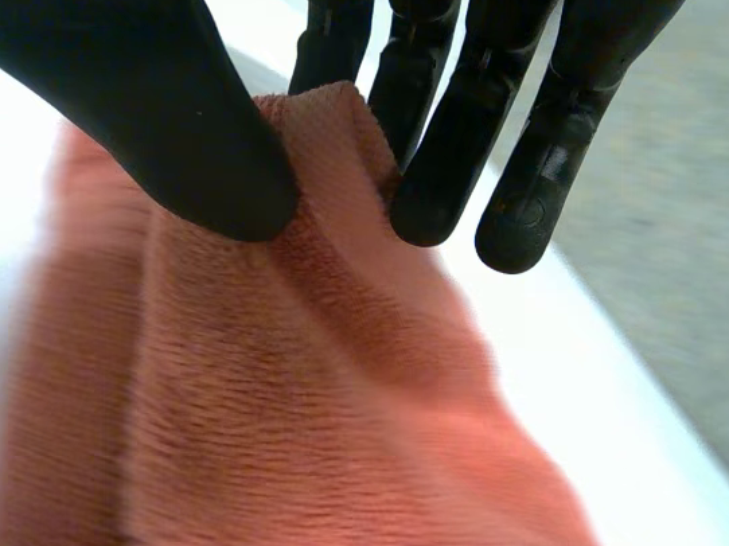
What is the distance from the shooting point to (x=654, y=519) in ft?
1.19

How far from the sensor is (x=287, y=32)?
56.6cm

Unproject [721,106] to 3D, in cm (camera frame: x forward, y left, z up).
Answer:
(59.9, -40.2, 18.8)

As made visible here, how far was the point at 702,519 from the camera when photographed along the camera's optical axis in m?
0.42

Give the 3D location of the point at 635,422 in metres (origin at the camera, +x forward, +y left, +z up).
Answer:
(0.466, -0.234, -0.129)

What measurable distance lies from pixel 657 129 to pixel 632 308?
220 millimetres

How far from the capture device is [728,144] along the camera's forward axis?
586 mm

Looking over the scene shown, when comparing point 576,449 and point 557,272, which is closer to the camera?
point 576,449

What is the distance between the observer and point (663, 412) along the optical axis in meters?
0.55

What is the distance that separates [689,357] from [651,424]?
125 millimetres

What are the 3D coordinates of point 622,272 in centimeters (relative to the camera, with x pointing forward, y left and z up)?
(63.8, -30.6, 0.1)

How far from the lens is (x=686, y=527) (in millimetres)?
388

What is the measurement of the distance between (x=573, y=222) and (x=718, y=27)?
27.3cm

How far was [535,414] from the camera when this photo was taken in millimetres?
349

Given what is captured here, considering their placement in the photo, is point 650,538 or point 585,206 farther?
point 585,206

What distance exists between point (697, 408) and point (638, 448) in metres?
0.18

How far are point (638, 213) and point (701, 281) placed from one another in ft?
0.35

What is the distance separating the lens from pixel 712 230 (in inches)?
22.87

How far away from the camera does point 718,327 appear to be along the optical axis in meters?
0.56

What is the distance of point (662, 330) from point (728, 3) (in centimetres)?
39.0

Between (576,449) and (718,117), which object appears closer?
(576,449)
